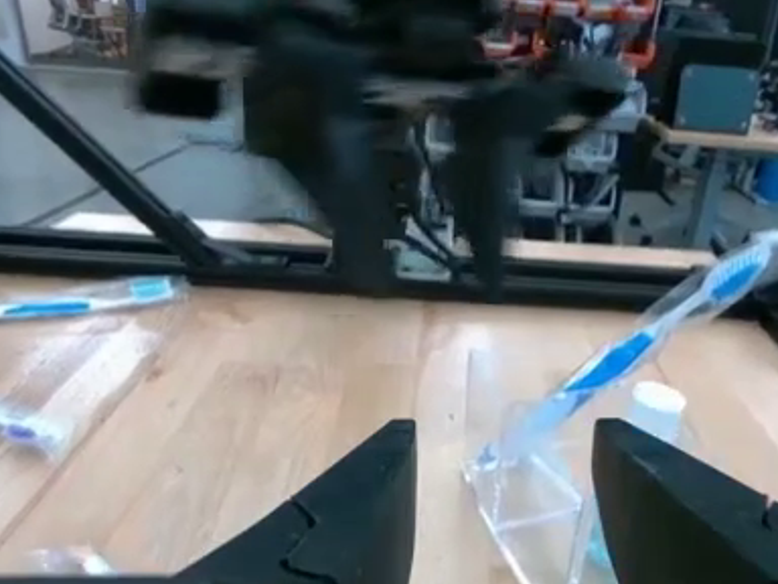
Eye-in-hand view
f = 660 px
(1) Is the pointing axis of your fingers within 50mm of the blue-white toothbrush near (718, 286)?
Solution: no
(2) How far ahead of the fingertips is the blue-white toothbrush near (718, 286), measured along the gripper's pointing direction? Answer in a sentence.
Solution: Counting only the direction the gripper points, the blue-white toothbrush near (718, 286) is ahead of the jaw tips by 175mm.
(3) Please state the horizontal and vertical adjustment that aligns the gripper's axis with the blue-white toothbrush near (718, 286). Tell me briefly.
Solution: Go 109mm to the right and 25mm down.
